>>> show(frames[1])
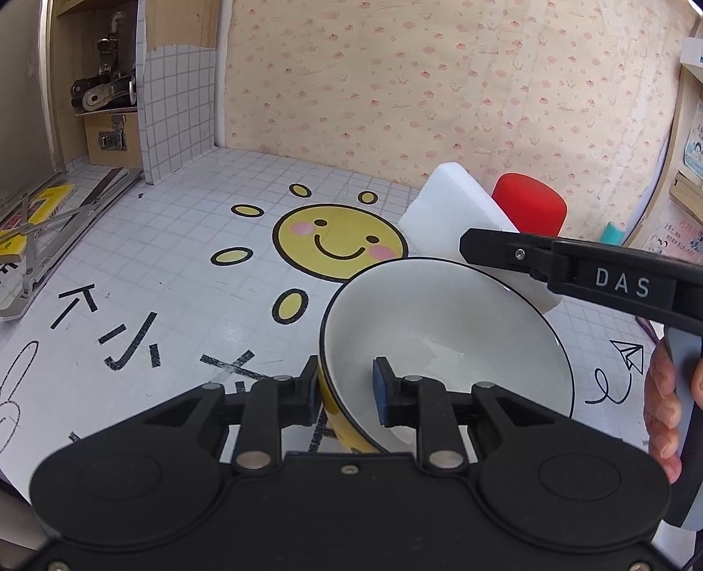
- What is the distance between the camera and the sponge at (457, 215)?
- 0.170 metres
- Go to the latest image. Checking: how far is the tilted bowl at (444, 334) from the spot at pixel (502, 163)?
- 0.286 metres
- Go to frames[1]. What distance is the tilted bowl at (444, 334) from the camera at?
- 0.164 metres
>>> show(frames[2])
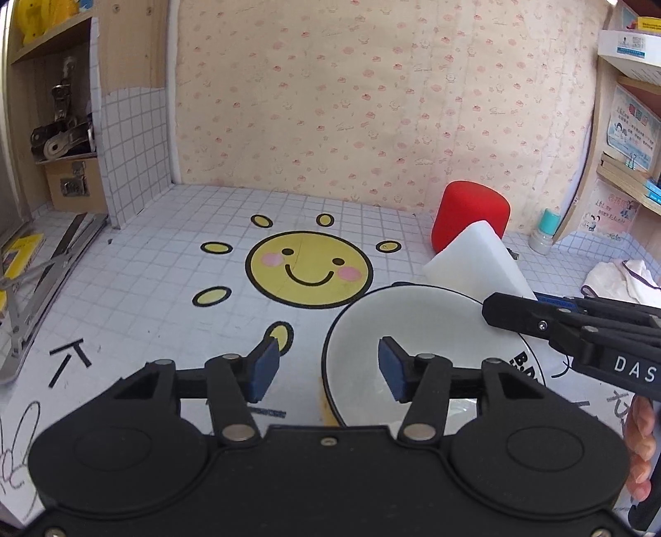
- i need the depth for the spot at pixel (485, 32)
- 0.246 metres
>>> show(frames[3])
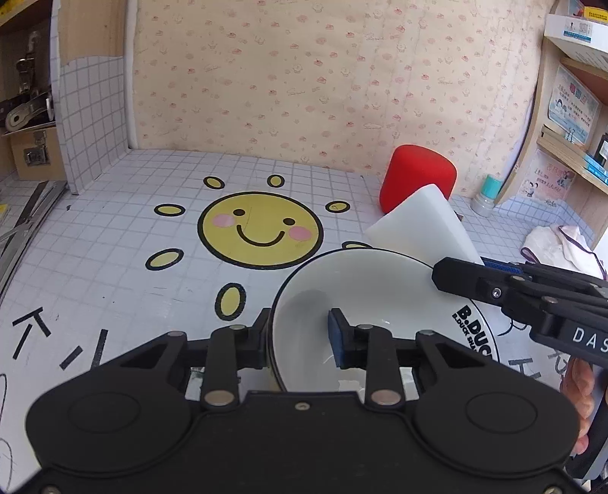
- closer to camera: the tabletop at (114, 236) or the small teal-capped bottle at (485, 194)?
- the tabletop
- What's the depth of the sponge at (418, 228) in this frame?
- 0.152 metres
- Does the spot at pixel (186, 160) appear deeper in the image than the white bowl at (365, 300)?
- yep
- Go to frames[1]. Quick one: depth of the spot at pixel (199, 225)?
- 0.267 metres
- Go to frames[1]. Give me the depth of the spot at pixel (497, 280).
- 0.155 metres
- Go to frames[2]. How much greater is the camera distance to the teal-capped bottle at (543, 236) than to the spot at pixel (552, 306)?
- 0.236 metres
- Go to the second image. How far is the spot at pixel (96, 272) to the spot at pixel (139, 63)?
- 0.246 metres
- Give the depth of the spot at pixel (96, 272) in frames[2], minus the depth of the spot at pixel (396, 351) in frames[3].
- 0.151 metres
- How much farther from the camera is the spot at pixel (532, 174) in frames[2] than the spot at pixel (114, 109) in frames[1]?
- 0.068 metres
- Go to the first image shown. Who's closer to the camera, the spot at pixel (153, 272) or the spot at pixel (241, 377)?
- the spot at pixel (241, 377)
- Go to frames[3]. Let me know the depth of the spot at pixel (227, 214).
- 0.270 metres
